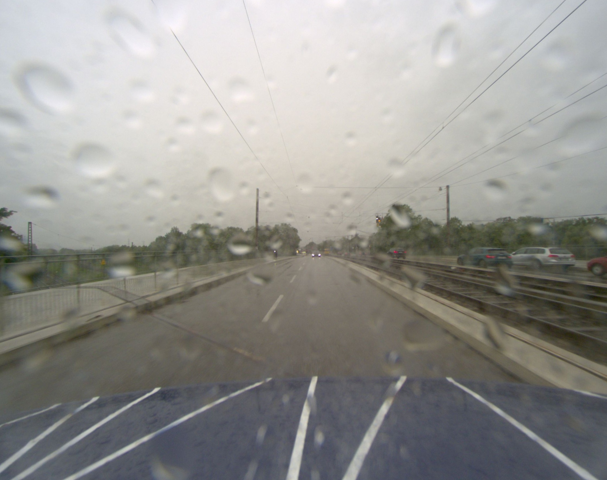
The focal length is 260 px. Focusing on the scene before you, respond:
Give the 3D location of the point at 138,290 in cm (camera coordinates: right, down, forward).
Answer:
(-584, 181, 961)

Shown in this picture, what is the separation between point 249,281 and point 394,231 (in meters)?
62.8

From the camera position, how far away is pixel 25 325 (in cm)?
555

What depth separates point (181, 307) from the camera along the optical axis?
7.69m

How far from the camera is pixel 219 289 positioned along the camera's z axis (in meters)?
10.9

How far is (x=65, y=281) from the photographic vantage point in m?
9.82

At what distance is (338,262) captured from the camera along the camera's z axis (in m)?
24.9

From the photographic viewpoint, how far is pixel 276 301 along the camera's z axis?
7967 millimetres

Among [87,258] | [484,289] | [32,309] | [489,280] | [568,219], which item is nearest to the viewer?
[32,309]

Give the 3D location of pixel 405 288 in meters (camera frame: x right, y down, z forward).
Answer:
(3.25, 1.54, 8.13)

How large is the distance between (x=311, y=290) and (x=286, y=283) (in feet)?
8.40

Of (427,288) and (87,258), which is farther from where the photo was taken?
(87,258)

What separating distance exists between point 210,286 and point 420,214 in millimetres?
72374

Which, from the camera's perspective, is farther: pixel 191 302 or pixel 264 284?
pixel 264 284

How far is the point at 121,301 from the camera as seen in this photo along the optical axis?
7.92 meters

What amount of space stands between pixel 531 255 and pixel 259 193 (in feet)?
118

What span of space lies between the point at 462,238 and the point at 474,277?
74.4 meters

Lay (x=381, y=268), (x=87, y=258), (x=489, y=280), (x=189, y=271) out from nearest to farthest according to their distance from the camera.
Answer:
(x=489, y=280) < (x=87, y=258) < (x=381, y=268) < (x=189, y=271)

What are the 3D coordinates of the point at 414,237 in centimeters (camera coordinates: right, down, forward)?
(2913, -75, 6732)

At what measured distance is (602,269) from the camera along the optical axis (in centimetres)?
1225

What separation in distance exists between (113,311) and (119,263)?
693 centimetres

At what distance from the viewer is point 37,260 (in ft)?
29.0
